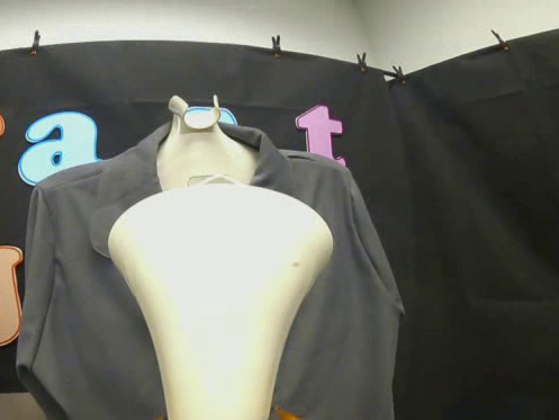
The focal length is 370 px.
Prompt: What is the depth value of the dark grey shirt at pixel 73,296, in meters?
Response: The depth is 0.327 m.

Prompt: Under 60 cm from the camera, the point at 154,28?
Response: no

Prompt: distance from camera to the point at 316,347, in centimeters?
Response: 41.4 cm from the camera.

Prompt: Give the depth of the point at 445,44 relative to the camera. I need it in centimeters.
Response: Roughly 157.0 cm.

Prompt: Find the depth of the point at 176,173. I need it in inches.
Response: Approximately 16.2 in.

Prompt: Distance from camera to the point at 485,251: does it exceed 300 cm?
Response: no

